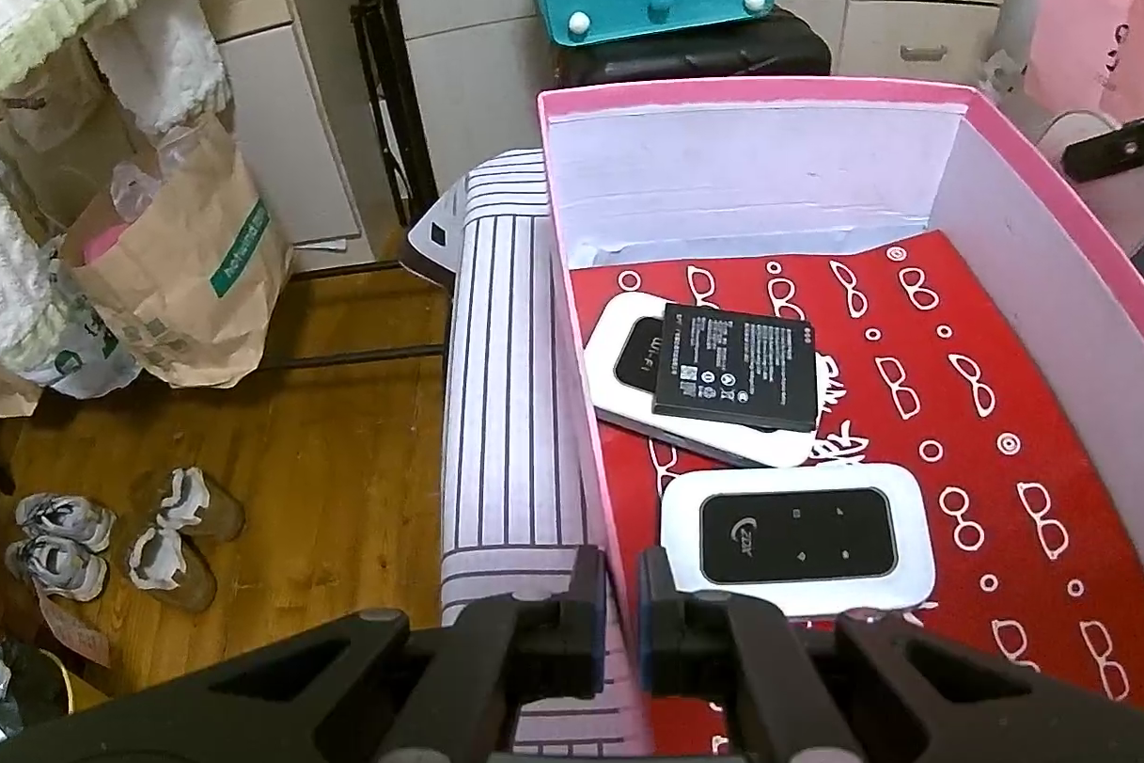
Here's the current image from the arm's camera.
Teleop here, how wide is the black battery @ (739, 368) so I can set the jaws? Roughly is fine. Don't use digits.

Sixty-three millimetres.

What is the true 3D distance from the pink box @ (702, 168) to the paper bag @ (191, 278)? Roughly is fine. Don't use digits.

Eight hundred thirty-six millimetres.

